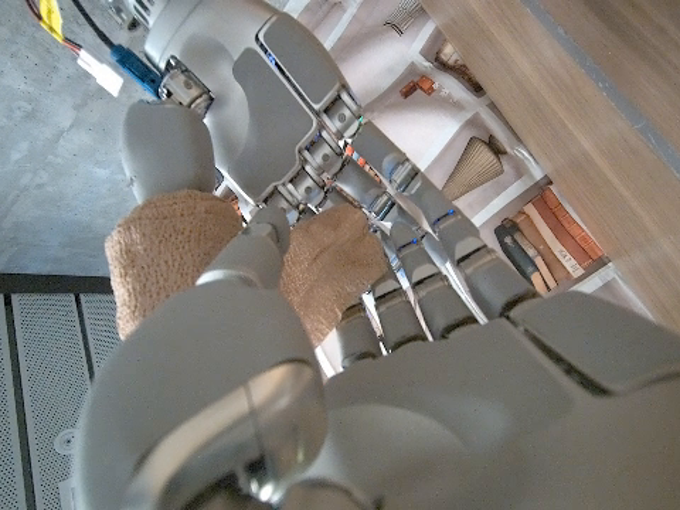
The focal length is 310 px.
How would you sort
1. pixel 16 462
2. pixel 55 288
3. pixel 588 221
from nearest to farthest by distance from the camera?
pixel 588 221 → pixel 16 462 → pixel 55 288

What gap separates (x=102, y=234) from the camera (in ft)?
4.268

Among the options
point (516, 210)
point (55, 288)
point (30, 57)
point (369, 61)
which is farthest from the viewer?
point (55, 288)

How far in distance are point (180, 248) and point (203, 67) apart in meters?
0.096

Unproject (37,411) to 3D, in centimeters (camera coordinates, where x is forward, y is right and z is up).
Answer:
(109.8, -98.7, -47.5)

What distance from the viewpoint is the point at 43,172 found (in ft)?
3.282

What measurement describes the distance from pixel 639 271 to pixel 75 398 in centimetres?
161.1

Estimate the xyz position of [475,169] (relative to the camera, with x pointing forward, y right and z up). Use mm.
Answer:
(530, 234, 135)

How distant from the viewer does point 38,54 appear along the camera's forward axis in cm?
76.7

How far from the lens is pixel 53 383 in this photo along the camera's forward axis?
116.8 centimetres

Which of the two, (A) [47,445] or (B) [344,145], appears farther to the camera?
(A) [47,445]

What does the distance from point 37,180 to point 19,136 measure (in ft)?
0.522

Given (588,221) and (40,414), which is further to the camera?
(40,414)

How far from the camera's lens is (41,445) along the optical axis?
1.059 meters

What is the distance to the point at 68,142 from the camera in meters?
0.957

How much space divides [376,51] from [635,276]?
595 millimetres

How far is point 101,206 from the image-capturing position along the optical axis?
118.4cm

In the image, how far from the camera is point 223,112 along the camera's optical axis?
0.604 feet

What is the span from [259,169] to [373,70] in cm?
58.6

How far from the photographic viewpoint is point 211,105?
0.603ft

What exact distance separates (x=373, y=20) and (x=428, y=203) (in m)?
0.668

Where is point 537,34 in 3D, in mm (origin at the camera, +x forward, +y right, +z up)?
(289, 187, 190)

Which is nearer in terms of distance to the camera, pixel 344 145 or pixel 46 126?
pixel 344 145
